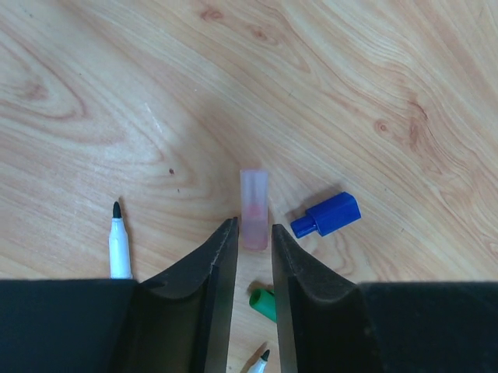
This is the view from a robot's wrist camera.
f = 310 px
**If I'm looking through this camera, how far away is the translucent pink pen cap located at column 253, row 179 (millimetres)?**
Somewhere near 145 millimetres.

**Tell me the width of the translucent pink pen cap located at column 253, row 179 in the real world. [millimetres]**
It's about 12 millimetres across.

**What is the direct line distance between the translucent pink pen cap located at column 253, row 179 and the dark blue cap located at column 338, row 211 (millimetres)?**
44 millimetres

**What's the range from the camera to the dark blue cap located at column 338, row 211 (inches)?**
Estimated at 6 inches.

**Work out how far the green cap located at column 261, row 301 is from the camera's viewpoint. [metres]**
It's 0.15 metres away.

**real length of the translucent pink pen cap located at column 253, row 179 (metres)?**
I'd put the translucent pink pen cap located at column 253, row 179 at 0.04 metres.

